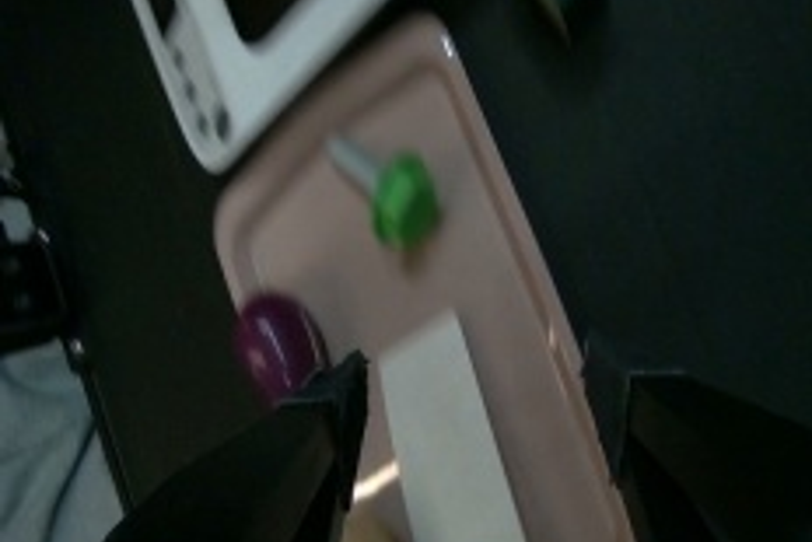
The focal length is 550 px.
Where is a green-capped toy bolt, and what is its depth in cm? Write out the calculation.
Location: (407, 201)
Edges: (367, 194), (422, 162)
Apparent size = √((422 - 367)² + (194 - 162)²) = 64 px
Physical size ≈ 2.5 cm
Distance from the camera = focal length · physical size / apparent size = 550 · 2.5 / 64 = 21.5 cm
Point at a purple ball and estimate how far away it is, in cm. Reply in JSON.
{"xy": [274, 340], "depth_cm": 24.8}
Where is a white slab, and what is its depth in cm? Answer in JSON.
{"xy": [456, 491], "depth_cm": 24.1}
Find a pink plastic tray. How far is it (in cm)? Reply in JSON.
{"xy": [530, 281], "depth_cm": 23.7}
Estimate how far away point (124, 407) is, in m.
0.318
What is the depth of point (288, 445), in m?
0.097
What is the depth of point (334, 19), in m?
0.239
